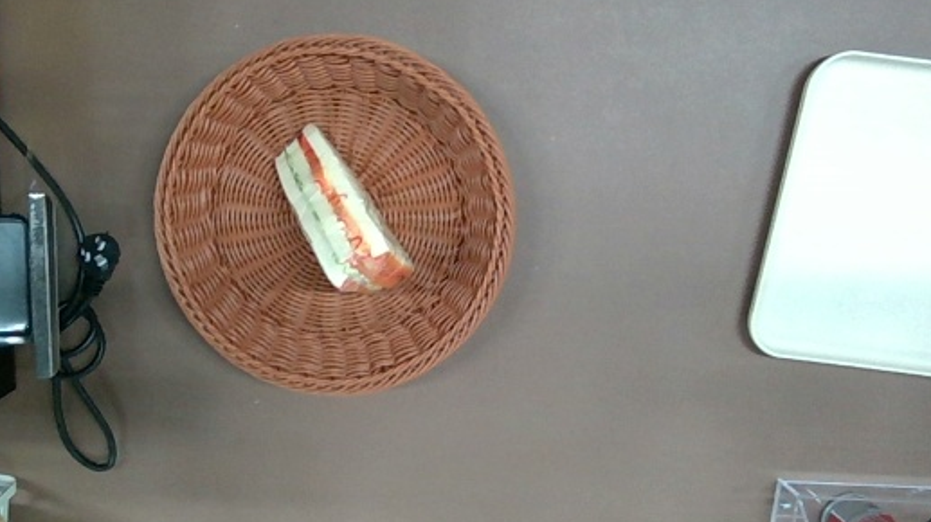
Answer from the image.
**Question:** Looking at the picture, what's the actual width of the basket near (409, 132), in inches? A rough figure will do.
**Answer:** 12 in.

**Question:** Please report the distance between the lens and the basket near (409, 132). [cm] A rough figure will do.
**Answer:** 59 cm.

